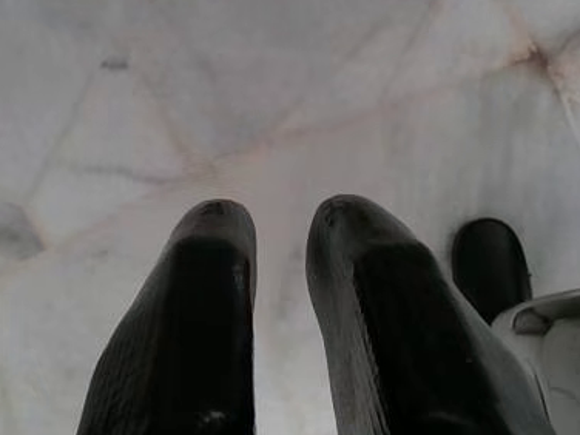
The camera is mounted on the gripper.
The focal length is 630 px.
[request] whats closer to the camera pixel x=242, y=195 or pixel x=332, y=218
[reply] pixel x=332, y=218
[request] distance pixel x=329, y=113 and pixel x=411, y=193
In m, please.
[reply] 0.123
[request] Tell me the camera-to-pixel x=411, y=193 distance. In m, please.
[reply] 0.679
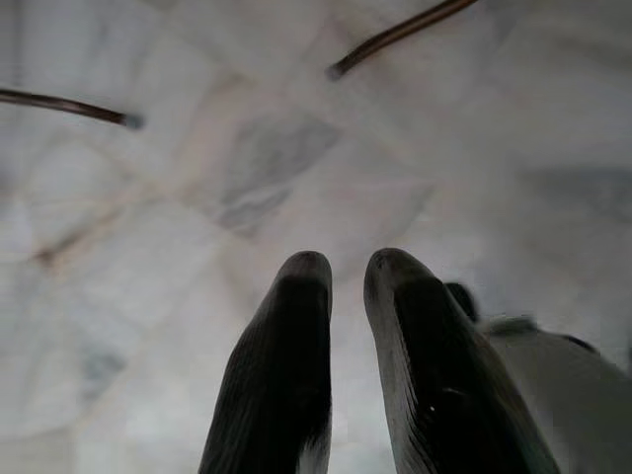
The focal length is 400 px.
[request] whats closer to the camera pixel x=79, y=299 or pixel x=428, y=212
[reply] pixel x=428, y=212
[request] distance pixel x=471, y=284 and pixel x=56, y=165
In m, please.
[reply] 0.821
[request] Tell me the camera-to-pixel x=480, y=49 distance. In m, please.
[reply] 0.741
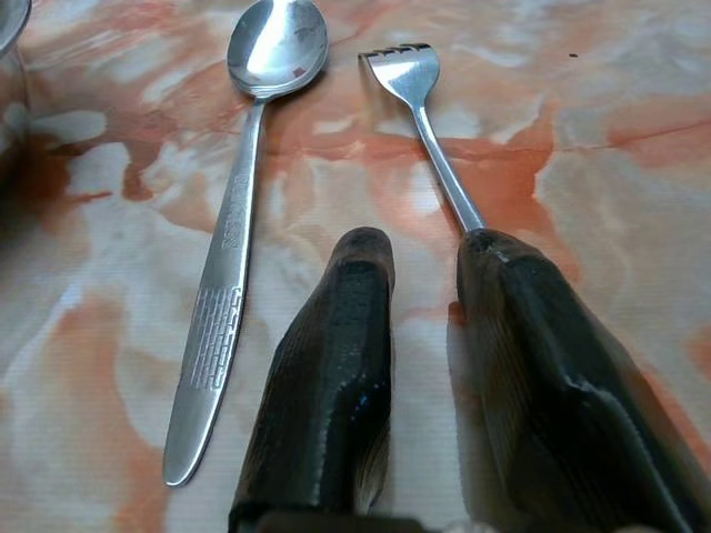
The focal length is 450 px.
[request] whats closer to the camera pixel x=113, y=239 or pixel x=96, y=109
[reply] pixel x=113, y=239
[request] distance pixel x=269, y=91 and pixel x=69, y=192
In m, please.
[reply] 0.075
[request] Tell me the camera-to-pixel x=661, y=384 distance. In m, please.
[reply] 0.088
